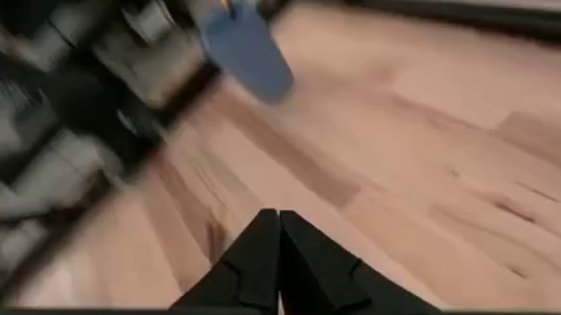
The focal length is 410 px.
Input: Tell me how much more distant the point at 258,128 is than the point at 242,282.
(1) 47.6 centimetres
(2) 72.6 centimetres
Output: (1) 47.6 centimetres
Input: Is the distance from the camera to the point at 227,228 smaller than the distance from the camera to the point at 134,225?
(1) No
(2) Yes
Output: (2) Yes
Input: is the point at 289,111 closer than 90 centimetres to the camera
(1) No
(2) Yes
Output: (2) Yes
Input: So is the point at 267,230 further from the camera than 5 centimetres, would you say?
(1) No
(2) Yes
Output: (2) Yes
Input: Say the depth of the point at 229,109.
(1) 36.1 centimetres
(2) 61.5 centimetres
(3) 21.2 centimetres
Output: (2) 61.5 centimetres
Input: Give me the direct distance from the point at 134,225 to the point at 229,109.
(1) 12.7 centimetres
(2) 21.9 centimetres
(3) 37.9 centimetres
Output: (2) 21.9 centimetres
